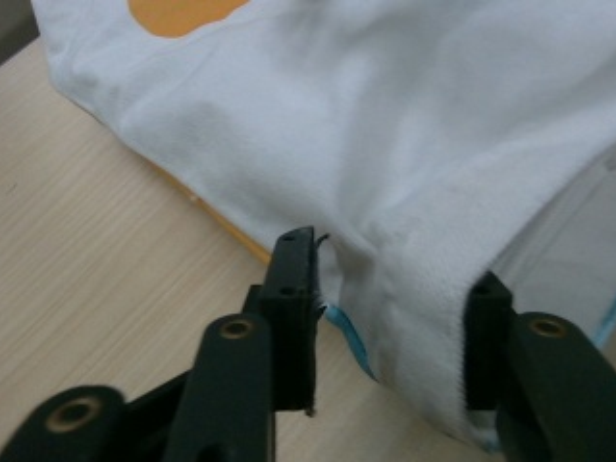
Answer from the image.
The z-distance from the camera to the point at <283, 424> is 147 mm.
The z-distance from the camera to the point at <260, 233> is 163 mm.
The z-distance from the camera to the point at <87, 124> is 302 mm.
